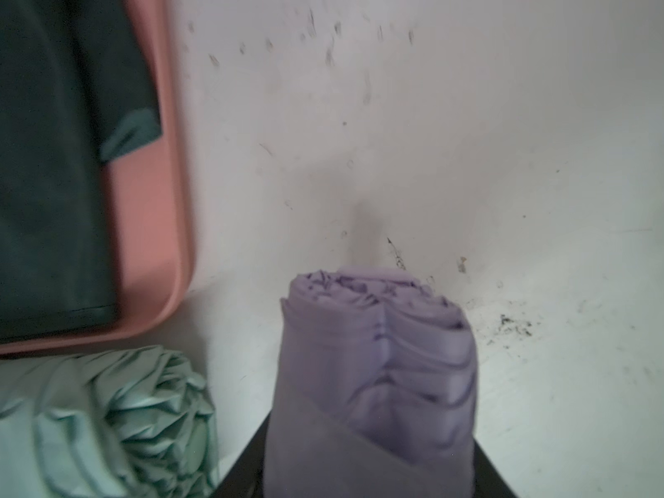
the spot at pixel 146,52 distance to camera (m)	0.164
the spot at pixel 574,178 depth (m)	0.130
closer: the spot at pixel 216,466 or the spot at pixel 111,467	spot at pixel 216,466
closer to viewer the spot at pixel 606,248 vs the spot at pixel 505,466	spot at pixel 505,466
